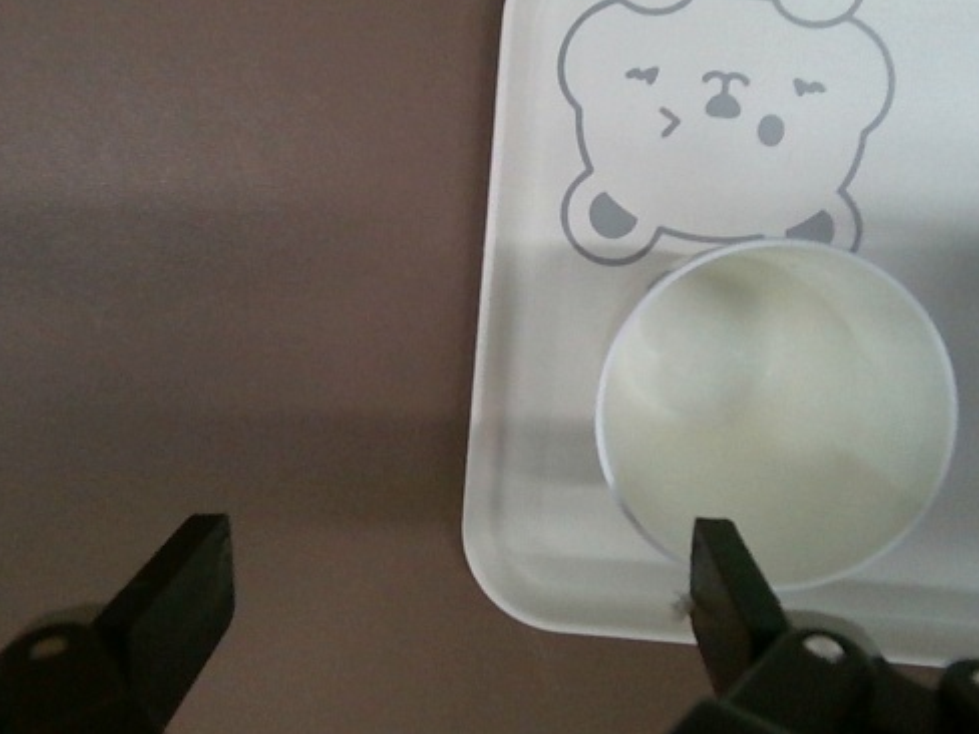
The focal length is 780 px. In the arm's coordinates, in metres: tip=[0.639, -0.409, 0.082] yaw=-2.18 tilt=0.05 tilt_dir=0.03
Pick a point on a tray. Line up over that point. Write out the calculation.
Tray: pixel (937, 121)
Where the gripper would land: (486, 448)
Gap right in the image ~ 0.144 m
Gap up in the image ~ 0.100 m
Image right, in the arm's axes = (cos(yaw), sin(yaw)) = (cos(-2.18), sin(-2.18)) = (-0.572, -0.820)
Image up, in the arm's axes = (-sin(yaw), cos(yaw)) = (0.820, -0.572)
Move = gap right * image right + gap up * image up = 0.144 * (-0.572, -0.820) + 0.100 * (0.820, -0.572) = (0.000, -0.175) m
Goal = tip + move = (0.639, -0.409) + (0.000, -0.175) = (0.639, -0.584) m
Length of the move = sqrt(0.000**2 + (-0.175)**2) = 0.175 m
Lined up before the move (within 0.02 m)? 0.175 >= 0.02, so no
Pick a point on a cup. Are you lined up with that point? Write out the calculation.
Cup: pixel (777, 396)
Where the gripper would land: (486, 448)
Gap right in the image ~ 0.094 m
Gap up in the image ~ 0.014 m
Image right, in the arm's axes = (cos(yaw), sin(yaw)) = (cos(-2.18), sin(-2.18)) = (-0.572, -0.820)
Image up, in the arm's axes = (-sin(yaw), cos(yaw)) = (0.820, -0.572)
Move = gap right * image right + gap up * image up = 0.094 * (-0.572, -0.820) + 0.014 * (0.820, -0.572) = (-0.042, -0.085) m
Goal = tip + move = (0.639, -0.409) + (-0.042, -0.085) = (0.597, -0.494) m
Length of the move = sqrt((-0.042)**2 + (-0.085)**2) = 0.095 m
Lined up (within 0.02 m)? 0.095 >= 0.02, so no
